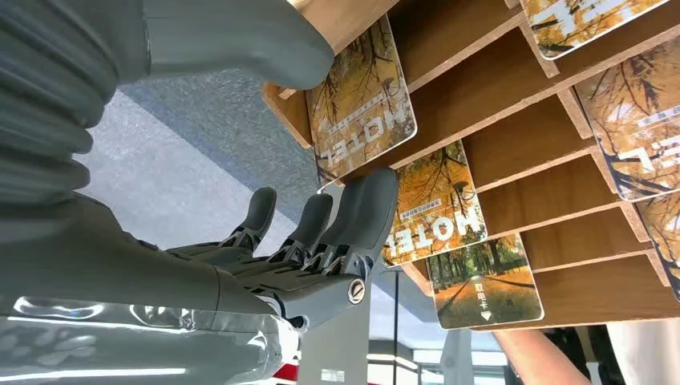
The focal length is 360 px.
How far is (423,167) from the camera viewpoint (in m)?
0.173

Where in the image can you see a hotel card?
(361, 100)

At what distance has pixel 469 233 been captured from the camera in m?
0.159

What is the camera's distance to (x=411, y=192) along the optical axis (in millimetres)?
178

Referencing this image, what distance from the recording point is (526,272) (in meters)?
0.175

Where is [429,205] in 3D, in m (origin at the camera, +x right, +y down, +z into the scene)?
(0.043, 0.007, 0.172)

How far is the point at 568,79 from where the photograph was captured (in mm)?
115

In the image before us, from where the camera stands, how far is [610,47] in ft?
0.355

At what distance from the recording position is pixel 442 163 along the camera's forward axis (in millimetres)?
167

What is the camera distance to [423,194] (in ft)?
0.569
